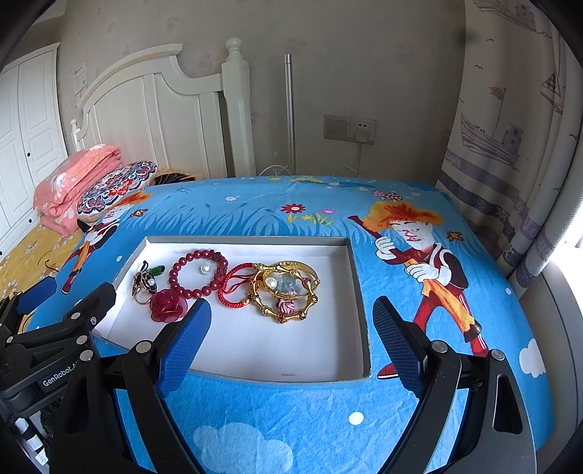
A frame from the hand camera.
The actual distance between the spot at column 256, row 262 and the spot at column 371, row 390 is close to 195mm.
The camera is separated from the spot at column 223, row 180 by 489mm.
In terms of distance to the camera, between the spot at column 228, row 391 and the spot at column 256, row 262 the larger belongs to the spot at column 256, row 262.
Out of the spot at column 405, row 74 and the spot at column 371, row 390, closest to the camera is the spot at column 371, row 390.
